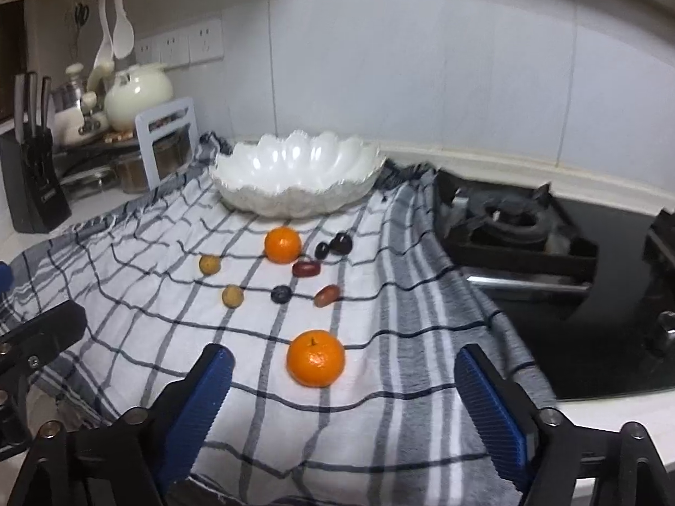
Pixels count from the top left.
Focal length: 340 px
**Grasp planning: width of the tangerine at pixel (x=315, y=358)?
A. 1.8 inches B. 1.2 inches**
A

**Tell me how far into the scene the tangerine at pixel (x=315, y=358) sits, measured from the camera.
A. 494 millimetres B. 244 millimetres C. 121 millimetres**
B

